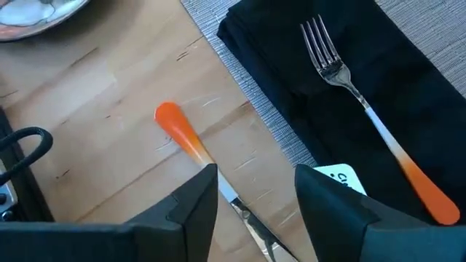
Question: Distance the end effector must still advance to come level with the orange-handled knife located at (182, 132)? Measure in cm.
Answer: 9.4 cm

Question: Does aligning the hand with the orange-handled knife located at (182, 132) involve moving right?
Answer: no

